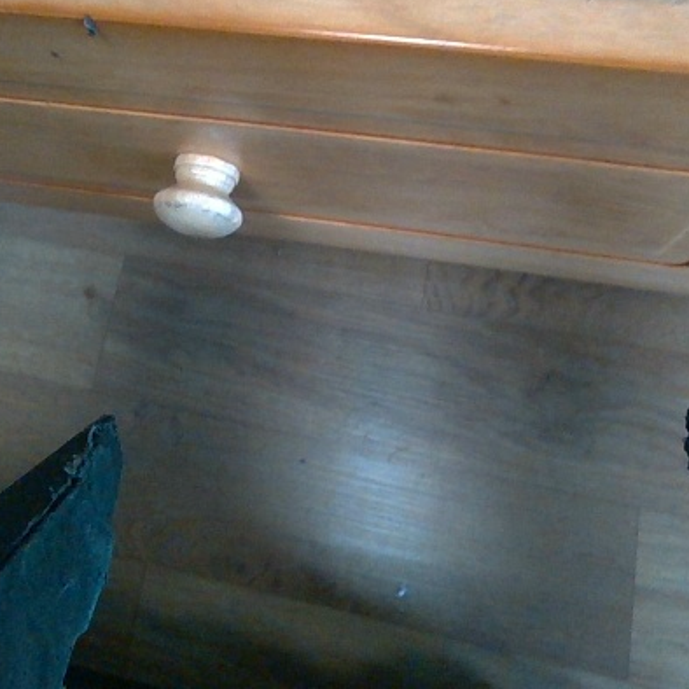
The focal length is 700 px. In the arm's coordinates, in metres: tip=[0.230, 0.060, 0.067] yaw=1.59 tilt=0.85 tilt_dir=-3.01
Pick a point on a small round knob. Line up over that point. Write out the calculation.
Small round knob: at (198, 208)
Where the gripper would land: (421, 492)
Error right in the picture ≈ -0.055 m
Error up in the picture ≈ 0.066 m
Picture right, in the arm's axes = (cos(yaw), sin(yaw)) = (cos(1.59), sin(1.59)) = (-0.019, 1.000)
Picture up, in the arm's axes = (-sin(yaw), cos(yaw)) = (-1.000, -0.019)
Move = error right * picture right + error up * picture up = -0.055 * (-0.019, 1.000) + 0.066 * (-1.000, -0.019) = (-0.065, -0.056) m
Target = tip + move = (0.230, 0.060) + (-0.065, -0.056) = (0.165, 0.004) m
Length of the move = sqrt((-0.065)^2 + (-0.056)^2) = 0.086 m
Lined up before the move (within 0.02 m)? 0.086 >= 0.02, so no
